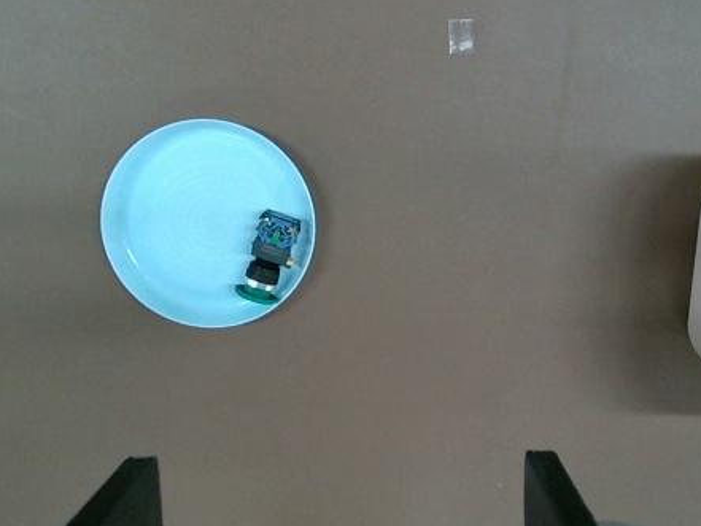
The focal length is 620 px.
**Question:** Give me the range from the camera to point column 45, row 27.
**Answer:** The camera is 52.2 cm from point column 45, row 27.

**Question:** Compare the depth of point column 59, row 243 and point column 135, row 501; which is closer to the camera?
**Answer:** The closer one is point column 135, row 501.

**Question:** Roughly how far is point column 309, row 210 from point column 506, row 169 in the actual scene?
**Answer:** Roughly 18.0 cm.

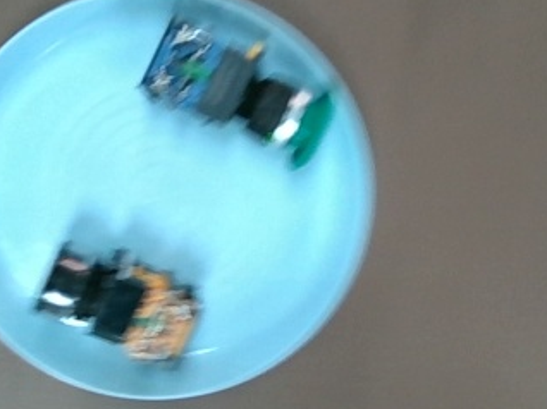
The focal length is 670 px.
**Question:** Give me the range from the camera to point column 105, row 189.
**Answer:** The camera is 30.4 cm from point column 105, row 189.

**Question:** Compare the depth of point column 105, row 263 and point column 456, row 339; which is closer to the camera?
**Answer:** The closer one is point column 105, row 263.

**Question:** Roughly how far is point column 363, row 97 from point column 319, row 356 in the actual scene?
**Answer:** Roughly 13.1 cm.

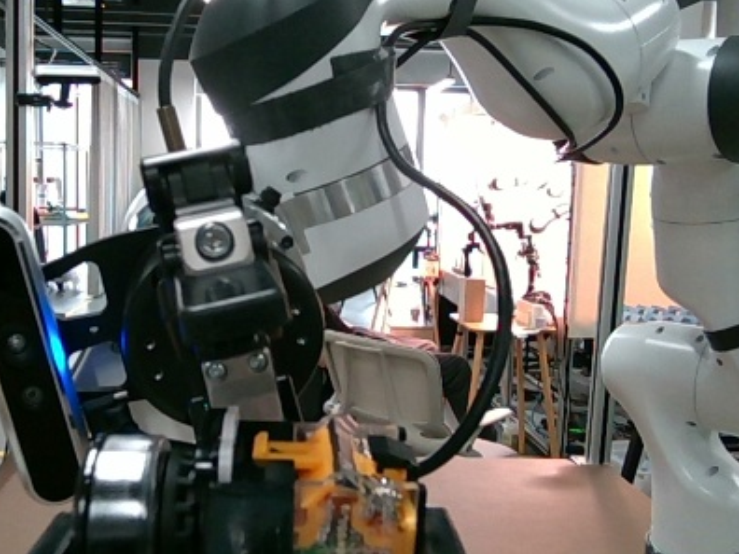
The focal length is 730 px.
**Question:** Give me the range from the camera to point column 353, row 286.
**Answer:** The camera is 36.6 cm from point column 353, row 286.

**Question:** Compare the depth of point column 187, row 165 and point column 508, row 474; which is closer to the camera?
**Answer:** The closer one is point column 187, row 165.

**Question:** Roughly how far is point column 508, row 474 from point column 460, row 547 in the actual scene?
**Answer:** Roughly 140.2 cm.

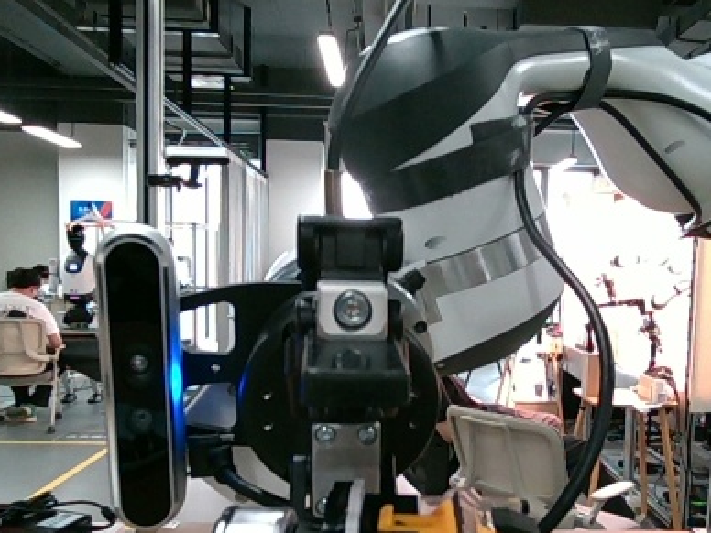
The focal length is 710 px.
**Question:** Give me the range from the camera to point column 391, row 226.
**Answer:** The camera is 20.9 cm from point column 391, row 226.

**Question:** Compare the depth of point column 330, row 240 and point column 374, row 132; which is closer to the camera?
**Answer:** The closer one is point column 330, row 240.

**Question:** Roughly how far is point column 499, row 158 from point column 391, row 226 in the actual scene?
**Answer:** Roughly 18.2 cm.

